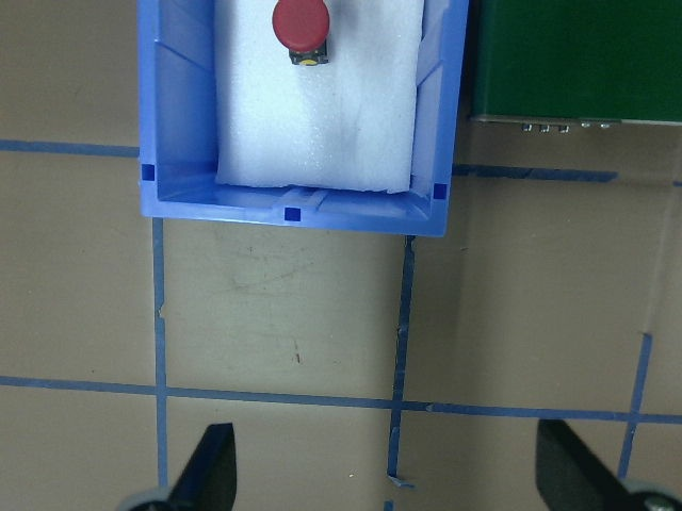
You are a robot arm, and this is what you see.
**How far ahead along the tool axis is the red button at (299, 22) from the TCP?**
0.188 metres

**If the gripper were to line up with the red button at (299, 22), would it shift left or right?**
left

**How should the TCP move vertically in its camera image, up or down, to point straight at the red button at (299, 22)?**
up

